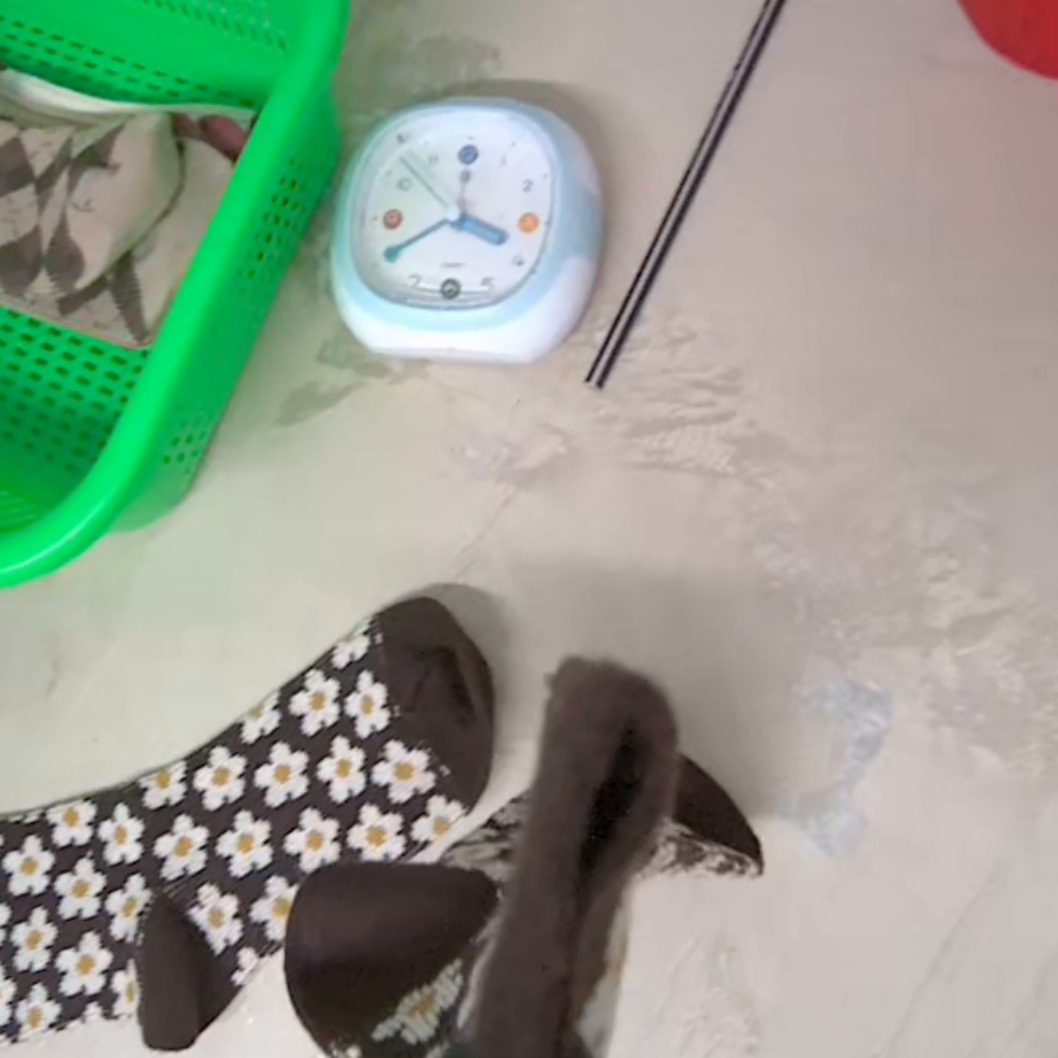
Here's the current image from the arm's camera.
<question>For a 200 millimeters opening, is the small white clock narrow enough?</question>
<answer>yes</answer>
